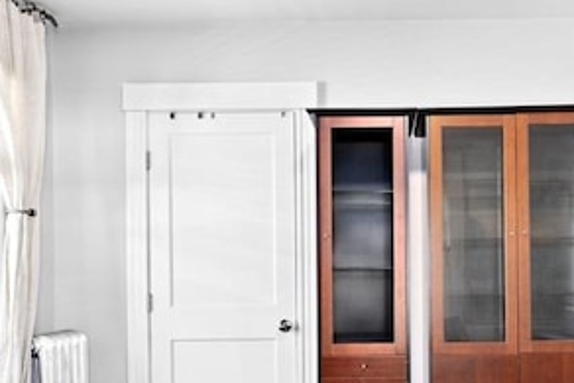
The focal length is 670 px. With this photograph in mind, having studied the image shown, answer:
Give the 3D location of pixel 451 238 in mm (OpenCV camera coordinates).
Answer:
(784, 223, 3113)

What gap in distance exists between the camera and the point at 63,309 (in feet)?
12.5

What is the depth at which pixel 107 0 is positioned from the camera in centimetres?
362

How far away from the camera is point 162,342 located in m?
3.69

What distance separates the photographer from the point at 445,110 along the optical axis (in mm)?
3137

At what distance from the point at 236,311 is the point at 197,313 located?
215 millimetres

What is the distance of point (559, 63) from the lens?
11.8 feet

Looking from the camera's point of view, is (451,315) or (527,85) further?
(527,85)

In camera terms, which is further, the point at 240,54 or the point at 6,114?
the point at 240,54

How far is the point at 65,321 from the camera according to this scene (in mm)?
3788

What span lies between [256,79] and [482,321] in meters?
1.79

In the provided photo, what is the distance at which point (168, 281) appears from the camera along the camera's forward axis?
12.3ft

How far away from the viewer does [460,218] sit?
312 centimetres

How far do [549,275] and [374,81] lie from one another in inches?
56.6

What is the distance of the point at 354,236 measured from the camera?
3223 millimetres

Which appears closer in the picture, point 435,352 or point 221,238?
point 435,352

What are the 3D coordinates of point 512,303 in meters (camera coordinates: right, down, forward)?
(1.06, 0.52, 2.99)

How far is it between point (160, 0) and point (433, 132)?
4.98 feet

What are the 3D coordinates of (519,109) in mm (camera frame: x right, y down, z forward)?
(1088, -384, 3072)

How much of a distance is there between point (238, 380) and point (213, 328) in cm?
31

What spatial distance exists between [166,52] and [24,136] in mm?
920
